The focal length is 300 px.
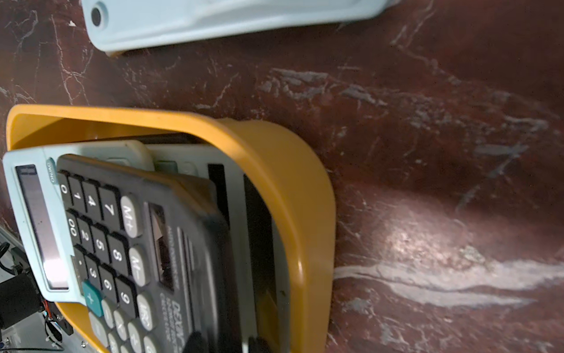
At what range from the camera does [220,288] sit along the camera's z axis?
0.077 meters

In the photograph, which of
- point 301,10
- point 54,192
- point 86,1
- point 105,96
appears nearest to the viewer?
point 301,10

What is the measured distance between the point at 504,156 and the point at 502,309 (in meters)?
0.057

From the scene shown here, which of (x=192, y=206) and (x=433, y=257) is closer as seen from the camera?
(x=192, y=206)

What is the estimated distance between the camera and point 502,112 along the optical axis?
11.9 centimetres

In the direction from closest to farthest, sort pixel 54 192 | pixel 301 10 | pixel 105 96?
pixel 301 10 < pixel 54 192 < pixel 105 96

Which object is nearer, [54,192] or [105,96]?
[54,192]

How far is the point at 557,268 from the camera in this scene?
124mm

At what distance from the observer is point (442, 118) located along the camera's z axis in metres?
0.127

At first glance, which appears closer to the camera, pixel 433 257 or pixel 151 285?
pixel 151 285

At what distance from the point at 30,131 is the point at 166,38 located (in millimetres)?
148

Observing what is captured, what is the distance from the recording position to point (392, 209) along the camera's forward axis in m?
0.144

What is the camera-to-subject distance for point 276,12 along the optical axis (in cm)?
10.9

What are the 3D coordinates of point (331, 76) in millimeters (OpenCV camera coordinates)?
(20, -41, 141)

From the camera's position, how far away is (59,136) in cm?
19.8

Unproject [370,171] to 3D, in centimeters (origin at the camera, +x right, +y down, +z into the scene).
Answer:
(3.8, -0.2, 14.4)

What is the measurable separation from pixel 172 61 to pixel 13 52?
0.851 ft

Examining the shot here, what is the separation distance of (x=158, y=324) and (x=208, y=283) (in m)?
0.057

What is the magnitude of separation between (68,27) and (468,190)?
0.294 m

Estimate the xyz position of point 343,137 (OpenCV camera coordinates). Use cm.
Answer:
(2.6, -1.7, 14.5)

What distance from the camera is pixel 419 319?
0.495ft

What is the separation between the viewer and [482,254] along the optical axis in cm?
13.3

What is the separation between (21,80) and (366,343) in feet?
1.336
